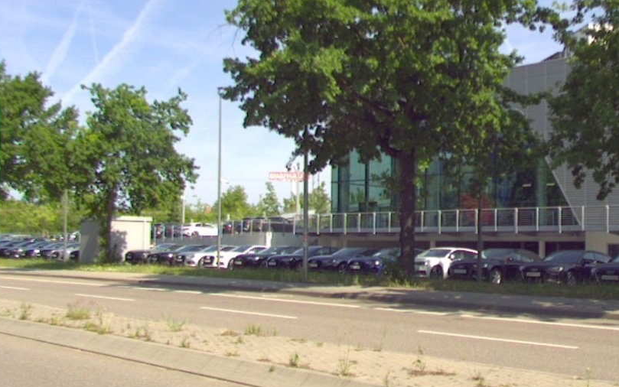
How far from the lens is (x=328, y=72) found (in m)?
18.7

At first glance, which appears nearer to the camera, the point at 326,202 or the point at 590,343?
the point at 590,343

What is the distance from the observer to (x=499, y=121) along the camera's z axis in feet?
67.2

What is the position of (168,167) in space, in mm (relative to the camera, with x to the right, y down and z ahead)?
(-6746, -1222, 39089)

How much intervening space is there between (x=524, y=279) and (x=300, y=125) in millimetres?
8631

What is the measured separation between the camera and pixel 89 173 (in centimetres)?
3702

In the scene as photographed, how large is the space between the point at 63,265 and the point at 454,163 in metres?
27.2

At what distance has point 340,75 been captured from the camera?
20.0 metres

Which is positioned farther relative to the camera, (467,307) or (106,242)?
(106,242)

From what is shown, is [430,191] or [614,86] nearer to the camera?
[614,86]

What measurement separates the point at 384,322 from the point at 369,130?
10.6 metres

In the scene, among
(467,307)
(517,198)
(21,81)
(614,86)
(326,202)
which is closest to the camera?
(614,86)

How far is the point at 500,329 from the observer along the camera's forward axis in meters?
12.9

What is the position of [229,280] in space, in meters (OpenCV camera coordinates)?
(-2.94, 3.21, 29.69)

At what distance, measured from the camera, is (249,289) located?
24.7m

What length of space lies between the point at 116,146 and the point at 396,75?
19.9 metres

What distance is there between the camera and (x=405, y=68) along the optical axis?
20314 millimetres

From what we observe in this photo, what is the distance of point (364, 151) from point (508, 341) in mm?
13807

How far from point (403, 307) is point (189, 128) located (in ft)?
76.2

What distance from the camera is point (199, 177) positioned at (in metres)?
39.0

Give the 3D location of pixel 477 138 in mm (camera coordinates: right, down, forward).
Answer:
(5011, -1579, 22160)

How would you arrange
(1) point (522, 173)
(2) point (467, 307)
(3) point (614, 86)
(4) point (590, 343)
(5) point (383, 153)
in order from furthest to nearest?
(5) point (383, 153) > (1) point (522, 173) > (2) point (467, 307) > (3) point (614, 86) > (4) point (590, 343)

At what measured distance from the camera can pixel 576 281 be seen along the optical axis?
2034 cm
